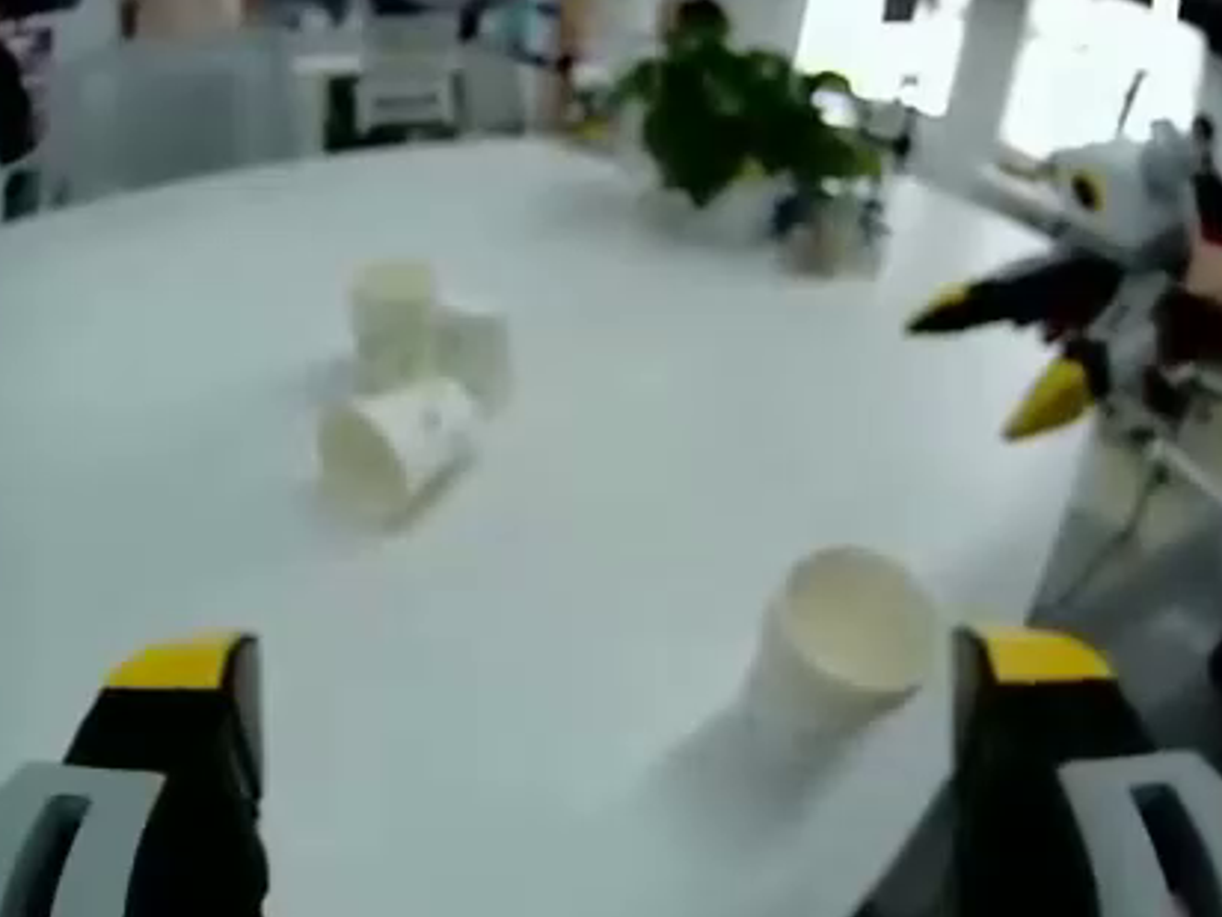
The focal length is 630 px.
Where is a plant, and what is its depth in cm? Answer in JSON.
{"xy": [725, 108], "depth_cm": 70.4}
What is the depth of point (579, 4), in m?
1.408
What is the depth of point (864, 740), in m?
0.259
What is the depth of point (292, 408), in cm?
42.8
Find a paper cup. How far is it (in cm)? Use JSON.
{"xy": [390, 449], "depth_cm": 33.5}
